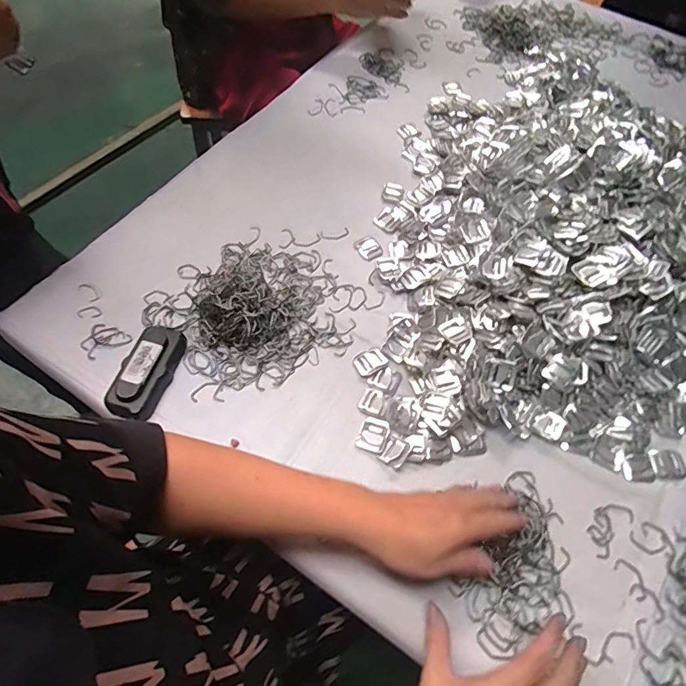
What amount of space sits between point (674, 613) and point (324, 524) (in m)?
0.338

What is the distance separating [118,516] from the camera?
0.285 m

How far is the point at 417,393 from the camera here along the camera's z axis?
1.664 feet

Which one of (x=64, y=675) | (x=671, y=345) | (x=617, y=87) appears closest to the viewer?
(x=64, y=675)

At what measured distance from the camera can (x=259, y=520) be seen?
354mm

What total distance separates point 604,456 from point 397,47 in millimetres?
818

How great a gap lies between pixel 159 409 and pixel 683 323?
1.980 feet

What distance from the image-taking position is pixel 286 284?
58.0 cm

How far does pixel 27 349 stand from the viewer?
51.2 cm

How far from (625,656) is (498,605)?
0.112 metres

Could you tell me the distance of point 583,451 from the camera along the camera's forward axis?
49.0cm

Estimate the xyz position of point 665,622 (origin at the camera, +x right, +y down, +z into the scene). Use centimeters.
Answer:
(29.2, 25.3, 41.2)

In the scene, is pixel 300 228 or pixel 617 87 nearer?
pixel 300 228

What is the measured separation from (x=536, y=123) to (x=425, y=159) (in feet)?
0.711

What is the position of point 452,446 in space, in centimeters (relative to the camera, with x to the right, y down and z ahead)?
(11.5, 10.9, 48.1)

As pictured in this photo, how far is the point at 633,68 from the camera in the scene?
2.942 feet

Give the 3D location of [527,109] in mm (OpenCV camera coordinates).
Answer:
(321, -405, 790)

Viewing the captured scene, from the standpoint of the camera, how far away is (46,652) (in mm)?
186

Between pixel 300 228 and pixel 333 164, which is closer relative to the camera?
pixel 300 228

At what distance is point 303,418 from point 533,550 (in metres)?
0.258

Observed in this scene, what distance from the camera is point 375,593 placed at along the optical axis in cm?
41.8

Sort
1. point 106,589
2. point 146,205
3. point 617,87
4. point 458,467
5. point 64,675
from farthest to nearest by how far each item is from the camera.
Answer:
point 617,87
point 146,205
point 458,467
point 106,589
point 64,675
